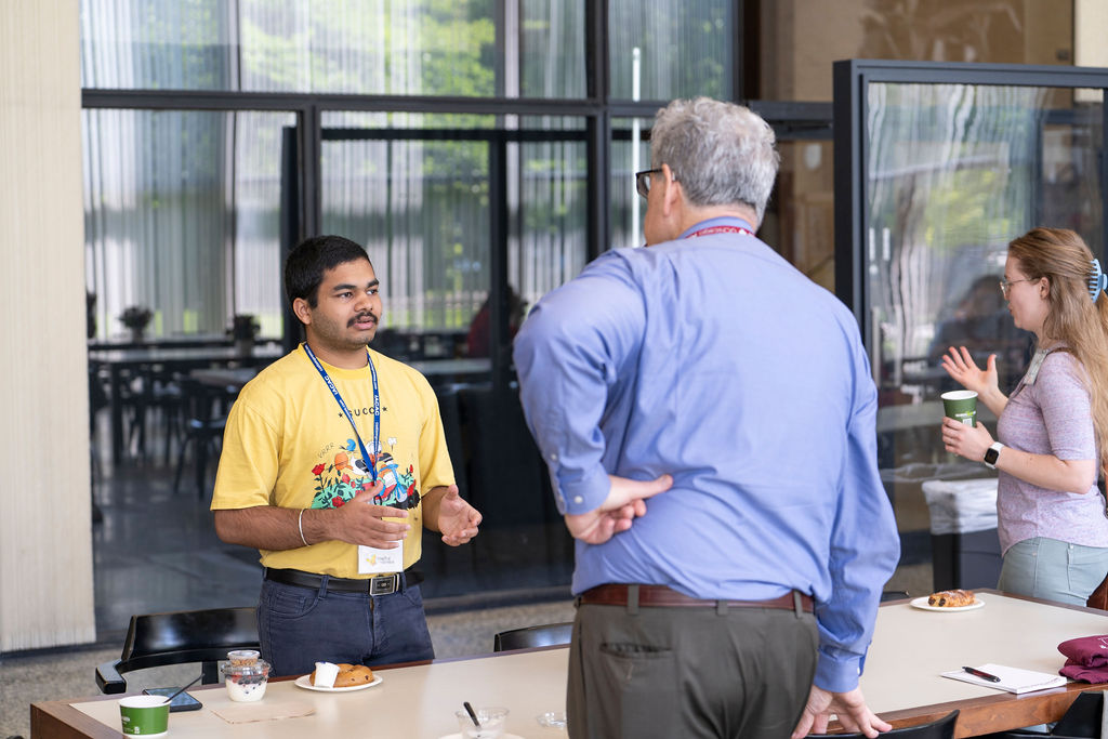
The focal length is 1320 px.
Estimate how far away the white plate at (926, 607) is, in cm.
377.5
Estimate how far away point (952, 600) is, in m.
3.764
